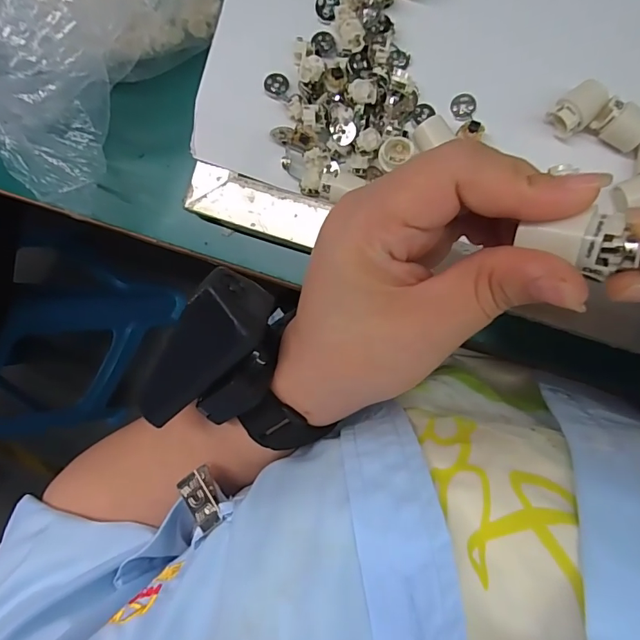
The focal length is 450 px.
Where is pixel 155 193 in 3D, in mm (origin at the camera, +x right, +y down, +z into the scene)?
(-122, -94, 331)

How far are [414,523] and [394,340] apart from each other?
0.060 meters

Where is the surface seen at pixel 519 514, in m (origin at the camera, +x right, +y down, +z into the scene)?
(0.067, 0.066, 0.151)

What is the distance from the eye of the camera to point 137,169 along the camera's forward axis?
318 mm

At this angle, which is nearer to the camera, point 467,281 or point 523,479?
point 467,281

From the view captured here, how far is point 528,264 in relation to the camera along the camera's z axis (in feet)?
0.424

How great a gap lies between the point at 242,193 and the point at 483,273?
0.186 m

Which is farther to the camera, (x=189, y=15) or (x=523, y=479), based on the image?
(x=189, y=15)

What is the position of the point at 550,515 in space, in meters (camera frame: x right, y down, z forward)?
(0.079, 0.066, 0.152)

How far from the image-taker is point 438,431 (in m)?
0.186

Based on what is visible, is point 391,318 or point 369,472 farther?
point 369,472

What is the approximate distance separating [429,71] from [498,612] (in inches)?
16.49

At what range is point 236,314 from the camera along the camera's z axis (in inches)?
6.36

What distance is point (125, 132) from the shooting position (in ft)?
1.003

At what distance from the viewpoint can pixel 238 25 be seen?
272 millimetres

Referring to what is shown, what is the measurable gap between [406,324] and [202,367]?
0.268 feet

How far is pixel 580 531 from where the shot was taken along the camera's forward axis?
14.8 centimetres

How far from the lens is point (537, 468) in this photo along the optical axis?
6.60 inches

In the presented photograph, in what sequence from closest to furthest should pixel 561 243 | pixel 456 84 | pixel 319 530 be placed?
pixel 561 243, pixel 319 530, pixel 456 84

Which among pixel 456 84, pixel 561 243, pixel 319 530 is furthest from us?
pixel 456 84

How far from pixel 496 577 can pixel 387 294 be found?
0.098 metres

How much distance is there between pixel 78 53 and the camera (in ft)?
0.778

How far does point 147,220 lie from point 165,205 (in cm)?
1.8
